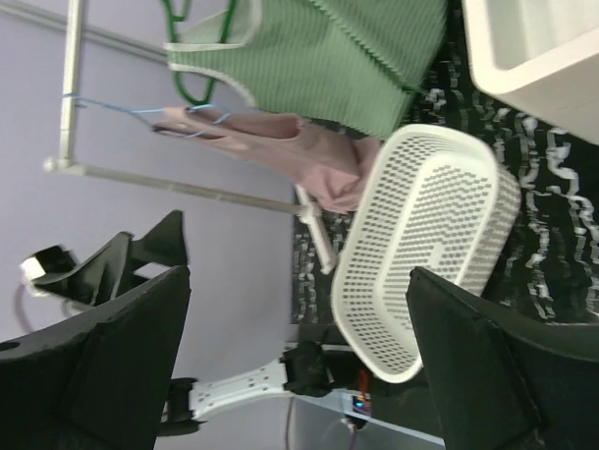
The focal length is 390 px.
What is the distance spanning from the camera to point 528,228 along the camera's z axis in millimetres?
481

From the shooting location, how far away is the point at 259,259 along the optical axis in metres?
1.037

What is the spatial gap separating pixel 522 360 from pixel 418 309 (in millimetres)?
63

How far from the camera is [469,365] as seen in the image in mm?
95

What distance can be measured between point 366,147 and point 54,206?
0.689 meters

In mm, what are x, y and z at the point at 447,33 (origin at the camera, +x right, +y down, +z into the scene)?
(253, -327, 653)

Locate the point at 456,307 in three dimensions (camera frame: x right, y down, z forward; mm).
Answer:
(42, 22, 103)

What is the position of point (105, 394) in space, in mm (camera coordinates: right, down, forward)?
(-44, 39, 87)

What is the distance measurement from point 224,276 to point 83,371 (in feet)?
3.026

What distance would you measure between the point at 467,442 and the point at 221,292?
3.001ft

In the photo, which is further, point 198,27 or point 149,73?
point 149,73

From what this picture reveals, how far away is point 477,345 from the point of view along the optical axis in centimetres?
9.0

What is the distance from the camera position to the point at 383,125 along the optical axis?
0.688 meters

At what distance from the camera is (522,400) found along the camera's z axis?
72 mm

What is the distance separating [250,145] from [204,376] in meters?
0.558

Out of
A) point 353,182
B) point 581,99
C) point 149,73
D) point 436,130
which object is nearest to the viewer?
point 581,99

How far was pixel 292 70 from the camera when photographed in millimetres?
646

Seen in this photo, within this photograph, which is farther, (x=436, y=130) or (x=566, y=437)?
(x=436, y=130)

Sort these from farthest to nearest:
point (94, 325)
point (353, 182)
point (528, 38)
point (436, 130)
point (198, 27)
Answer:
point (353, 182) → point (198, 27) → point (436, 130) → point (528, 38) → point (94, 325)

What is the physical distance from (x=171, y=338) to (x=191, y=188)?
71.9 cm

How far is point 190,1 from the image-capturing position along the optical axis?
0.577 meters

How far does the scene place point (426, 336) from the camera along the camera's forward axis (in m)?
0.127

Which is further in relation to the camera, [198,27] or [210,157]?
[210,157]
